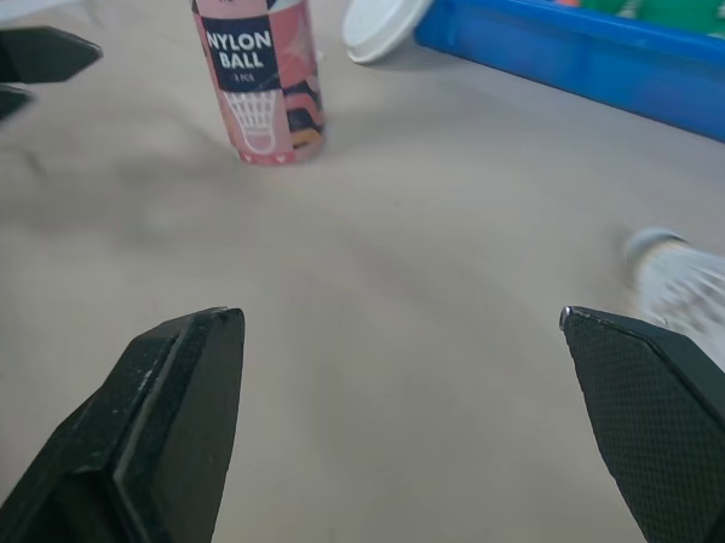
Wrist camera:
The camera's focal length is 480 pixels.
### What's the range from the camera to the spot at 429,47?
The depth is 43.0 cm.

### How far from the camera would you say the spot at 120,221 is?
About 28.2 cm from the camera.

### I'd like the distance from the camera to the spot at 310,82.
It's about 29.9 cm away.

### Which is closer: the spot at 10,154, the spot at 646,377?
The spot at 646,377 is nearer.

